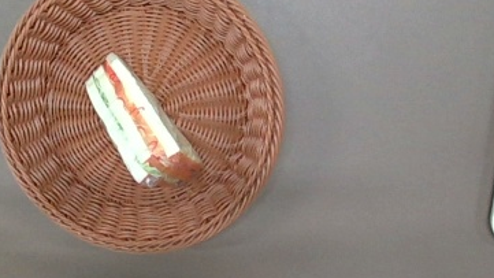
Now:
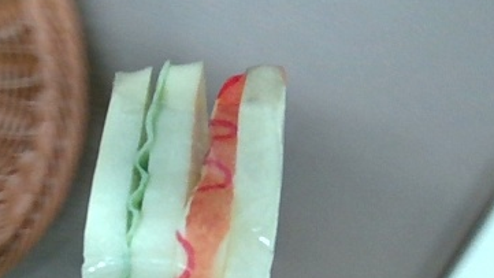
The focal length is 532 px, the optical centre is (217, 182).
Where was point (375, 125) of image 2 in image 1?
[434, 37]
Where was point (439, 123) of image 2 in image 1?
[470, 22]
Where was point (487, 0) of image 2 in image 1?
out of view
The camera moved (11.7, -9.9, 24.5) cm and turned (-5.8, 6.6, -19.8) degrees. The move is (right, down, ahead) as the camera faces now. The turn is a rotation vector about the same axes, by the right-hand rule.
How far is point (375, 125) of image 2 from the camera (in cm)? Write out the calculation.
Same point in image 1: (434, 37)
Lens distortion: small
Corrected for the turn = (434, 37) rotated by (5.8, -6.6, 19.8) degrees = (415, 58)
Parallax in y = 58 − 125 = -67 px
Pixels from centre = 58 − 182 = -124 px
Depth = (focal length × move down − pixels from centre × move ahead) / parallax = (532 × (-9.9) − (-124) × 24.5) / (-67) = (-5266.8 − (-3038)) / (-67) = -2228.8 / (-67) = 33.3 cm
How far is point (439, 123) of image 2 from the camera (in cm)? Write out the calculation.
Same point in image 1: (470, 22)
Lens distortion: small
Corrected for the turn = (470, 22) rotated by (5.8, -6.6, 19.8) degrees = (452, 56)
Parallax in y = 56 − 123 = -67 px
Pixels from centre = 56 − 182 = -126 px
Depth = (focal length × move down − pixels from centre × move ahead) / parallax = (532 × (-9.9) − (-126) × 24.5) / (-67) = (-5266.8 − (-3087)) / (-67) = -2179.8 / (-67) = 32.5 cm
